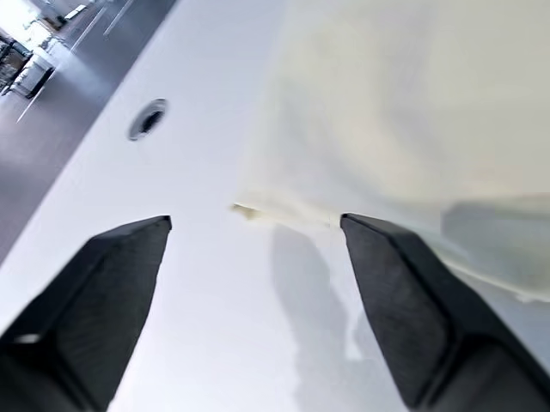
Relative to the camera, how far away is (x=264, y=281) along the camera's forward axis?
5.42 inches

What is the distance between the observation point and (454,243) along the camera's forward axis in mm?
106

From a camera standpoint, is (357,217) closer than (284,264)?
Yes

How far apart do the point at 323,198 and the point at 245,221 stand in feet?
0.17

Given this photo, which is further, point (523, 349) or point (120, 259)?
point (120, 259)

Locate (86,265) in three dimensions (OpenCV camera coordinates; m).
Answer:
(-0.043, 0.011, 0.060)

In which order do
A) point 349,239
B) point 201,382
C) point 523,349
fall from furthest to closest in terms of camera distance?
point 201,382 > point 349,239 > point 523,349

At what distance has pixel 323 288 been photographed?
0.12 meters

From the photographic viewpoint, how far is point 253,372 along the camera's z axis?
0.12 meters

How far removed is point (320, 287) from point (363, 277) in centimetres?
3.9

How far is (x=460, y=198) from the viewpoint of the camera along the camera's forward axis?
0.11 m

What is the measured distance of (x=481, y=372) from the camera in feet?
0.15

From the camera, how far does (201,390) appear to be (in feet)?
0.42

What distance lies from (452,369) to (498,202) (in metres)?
0.09

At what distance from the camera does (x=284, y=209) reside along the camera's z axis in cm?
15.0

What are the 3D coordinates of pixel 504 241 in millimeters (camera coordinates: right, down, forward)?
(88, 9, 99)

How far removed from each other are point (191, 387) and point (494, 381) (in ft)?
0.43

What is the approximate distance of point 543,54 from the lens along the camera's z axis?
0.384ft

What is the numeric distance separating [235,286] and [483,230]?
0.385ft

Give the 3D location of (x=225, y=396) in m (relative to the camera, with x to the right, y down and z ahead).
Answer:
(-0.022, 0.083, 0.121)

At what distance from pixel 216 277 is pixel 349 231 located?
0.300ft

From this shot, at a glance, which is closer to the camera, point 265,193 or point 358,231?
point 358,231

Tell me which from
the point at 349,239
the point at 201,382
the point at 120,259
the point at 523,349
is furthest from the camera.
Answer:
the point at 201,382
